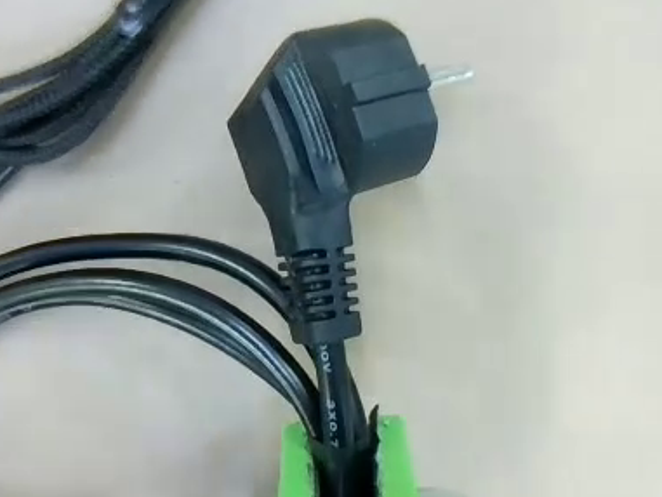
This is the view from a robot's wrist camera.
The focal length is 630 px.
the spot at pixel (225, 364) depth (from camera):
18.6 cm
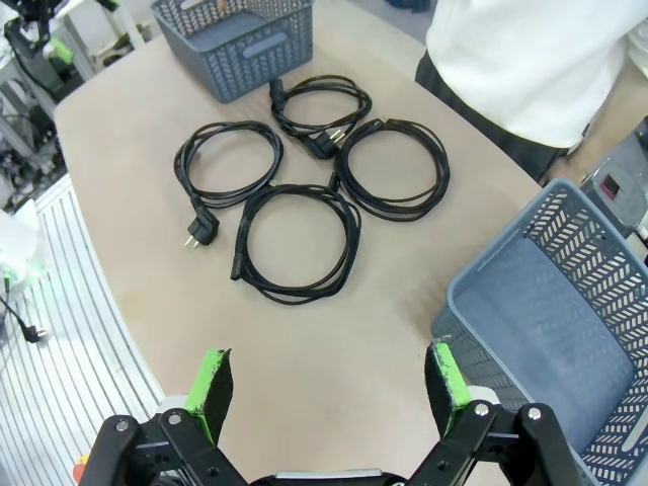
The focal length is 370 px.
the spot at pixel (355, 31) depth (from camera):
209.3 cm
